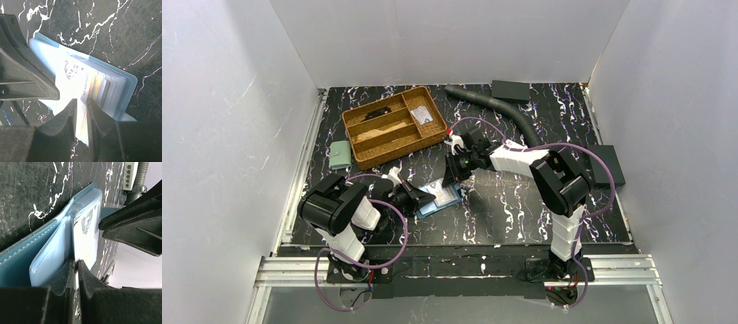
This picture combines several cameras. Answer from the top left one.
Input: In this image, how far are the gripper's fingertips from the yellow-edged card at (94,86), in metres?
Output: 0.020
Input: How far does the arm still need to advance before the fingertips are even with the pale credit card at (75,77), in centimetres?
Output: 2.5
